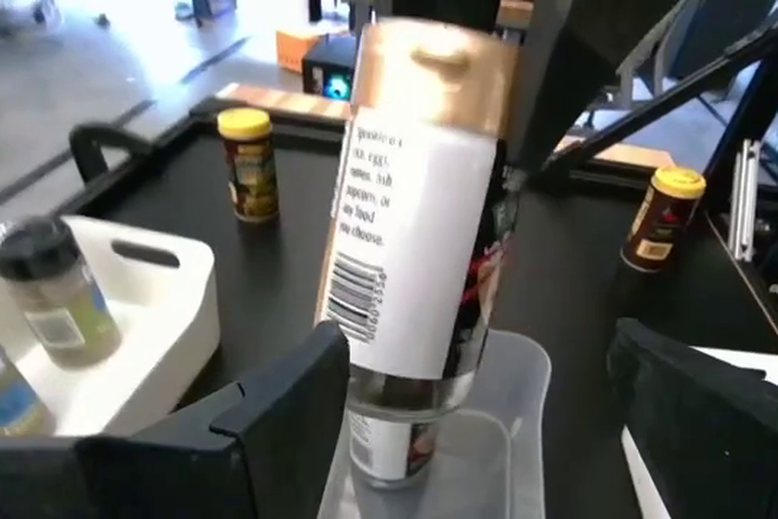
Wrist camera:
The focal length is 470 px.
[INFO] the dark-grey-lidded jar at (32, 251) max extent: 11.1 cm
